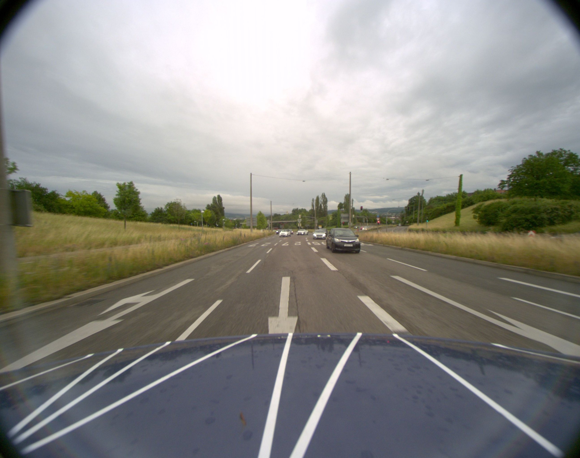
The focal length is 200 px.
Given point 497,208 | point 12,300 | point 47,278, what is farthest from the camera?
point 497,208

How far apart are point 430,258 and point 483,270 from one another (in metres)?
2.99

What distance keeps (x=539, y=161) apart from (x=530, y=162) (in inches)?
75.0

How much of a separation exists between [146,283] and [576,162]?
67.3 metres

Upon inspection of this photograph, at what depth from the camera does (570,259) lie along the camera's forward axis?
672cm

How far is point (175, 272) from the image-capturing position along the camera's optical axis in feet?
27.1

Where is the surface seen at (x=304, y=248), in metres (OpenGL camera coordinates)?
(1.07, -1.34, -16.09)

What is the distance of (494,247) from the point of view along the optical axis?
9389mm

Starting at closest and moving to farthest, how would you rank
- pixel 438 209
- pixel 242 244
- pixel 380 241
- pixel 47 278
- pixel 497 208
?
pixel 47 278, pixel 380 241, pixel 242 244, pixel 497 208, pixel 438 209

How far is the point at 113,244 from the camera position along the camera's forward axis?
1441 centimetres

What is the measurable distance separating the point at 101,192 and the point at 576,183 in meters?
119

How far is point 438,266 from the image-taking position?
875 centimetres

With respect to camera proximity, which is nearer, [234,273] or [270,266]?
[234,273]

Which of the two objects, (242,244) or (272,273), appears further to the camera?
(242,244)

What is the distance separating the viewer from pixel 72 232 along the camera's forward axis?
16111 mm

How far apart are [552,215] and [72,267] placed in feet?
145

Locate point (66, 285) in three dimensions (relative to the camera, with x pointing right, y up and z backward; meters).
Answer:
(-5.61, -1.34, -5.08)

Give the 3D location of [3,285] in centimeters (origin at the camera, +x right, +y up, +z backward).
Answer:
(-636, -119, -450)

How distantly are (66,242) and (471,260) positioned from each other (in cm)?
2262

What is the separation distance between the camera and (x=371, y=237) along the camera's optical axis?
868 inches

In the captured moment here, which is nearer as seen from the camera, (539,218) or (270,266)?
(270,266)

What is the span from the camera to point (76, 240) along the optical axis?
41.2 feet

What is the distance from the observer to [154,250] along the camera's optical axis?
10.7 metres
